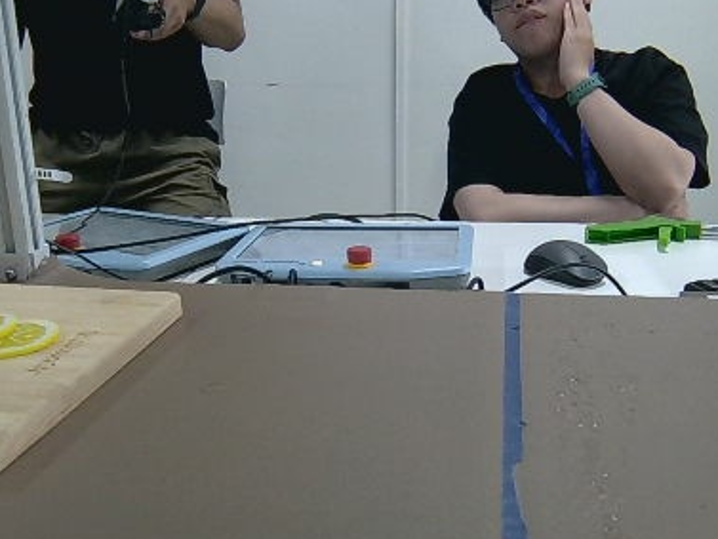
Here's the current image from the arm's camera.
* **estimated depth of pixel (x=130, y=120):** 170 cm
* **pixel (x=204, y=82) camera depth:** 185 cm
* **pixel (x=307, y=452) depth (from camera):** 43 cm
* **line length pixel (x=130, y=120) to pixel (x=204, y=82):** 21 cm
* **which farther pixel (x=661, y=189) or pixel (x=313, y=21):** pixel (x=313, y=21)
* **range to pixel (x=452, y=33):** 246 cm
